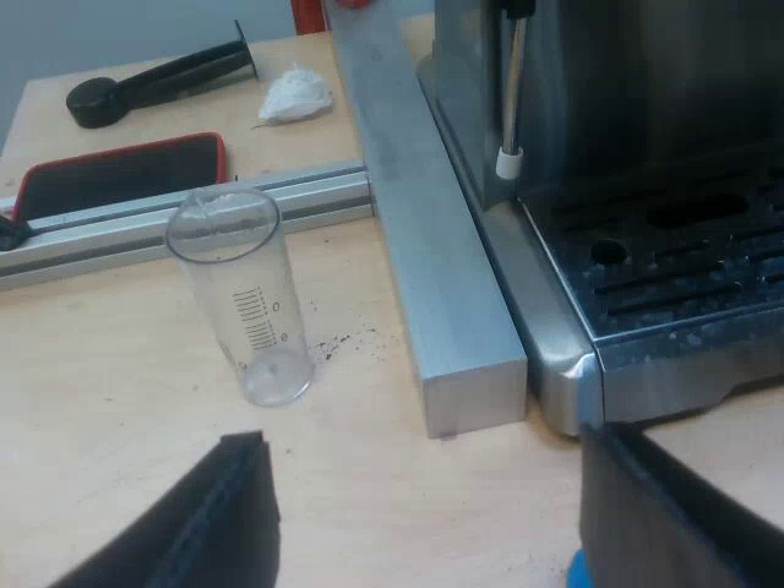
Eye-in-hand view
Which is the closer of the two, the espresso machine or the crumpled white tissue?
the espresso machine
In the real world, how wide is the crumpled white tissue?
approximately 2.1 inches
